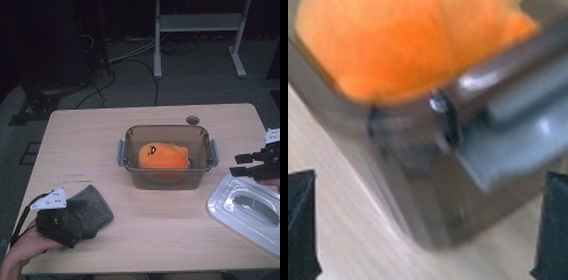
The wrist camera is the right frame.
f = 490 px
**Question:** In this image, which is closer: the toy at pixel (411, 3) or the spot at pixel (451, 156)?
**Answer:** The spot at pixel (451, 156), it seems.

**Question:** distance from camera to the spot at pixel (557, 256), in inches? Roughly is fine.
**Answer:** Around 4 in.

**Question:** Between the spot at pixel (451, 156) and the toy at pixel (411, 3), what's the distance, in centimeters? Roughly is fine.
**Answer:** Approximately 9 cm.

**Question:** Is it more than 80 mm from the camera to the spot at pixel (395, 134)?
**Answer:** Yes.

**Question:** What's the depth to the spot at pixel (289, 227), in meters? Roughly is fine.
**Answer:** About 0.08 m.

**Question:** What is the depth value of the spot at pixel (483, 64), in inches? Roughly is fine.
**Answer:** 6 in or so.

